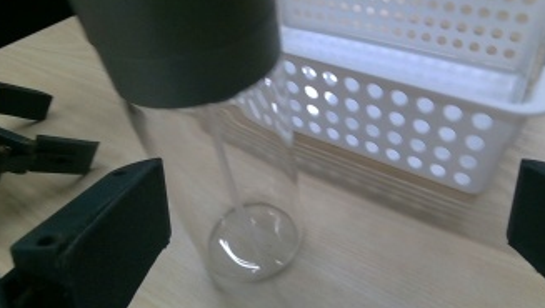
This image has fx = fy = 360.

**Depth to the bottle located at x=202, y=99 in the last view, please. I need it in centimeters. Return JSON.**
{"answer_cm": 10.7}

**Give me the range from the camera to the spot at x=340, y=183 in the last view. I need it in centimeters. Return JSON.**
{"answer_cm": 23.2}

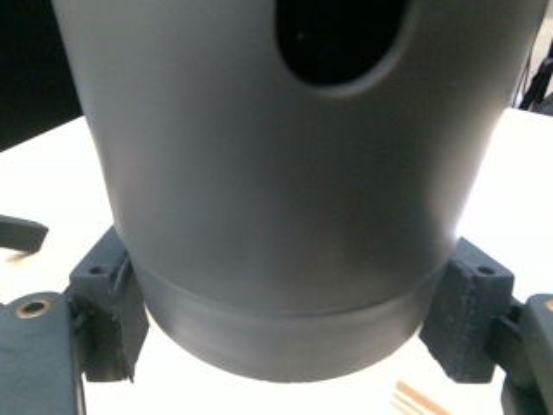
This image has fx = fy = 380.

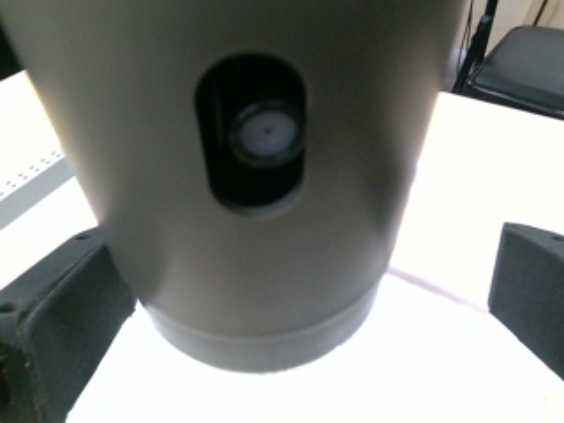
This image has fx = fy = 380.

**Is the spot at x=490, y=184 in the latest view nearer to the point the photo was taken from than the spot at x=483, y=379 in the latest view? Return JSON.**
{"answer": false}

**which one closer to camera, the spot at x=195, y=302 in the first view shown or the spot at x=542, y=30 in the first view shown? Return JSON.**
{"answer": "spot at x=195, y=302 in the first view shown"}

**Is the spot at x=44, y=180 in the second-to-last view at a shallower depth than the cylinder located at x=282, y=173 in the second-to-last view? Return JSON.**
{"answer": false}

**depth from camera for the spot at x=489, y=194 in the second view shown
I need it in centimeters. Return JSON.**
{"answer_cm": 33.4}

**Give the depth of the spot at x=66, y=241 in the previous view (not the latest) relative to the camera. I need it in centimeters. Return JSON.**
{"answer_cm": 29.0}

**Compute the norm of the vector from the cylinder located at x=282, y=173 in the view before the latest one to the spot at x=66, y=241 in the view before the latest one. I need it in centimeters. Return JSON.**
{"answer_cm": 30.1}

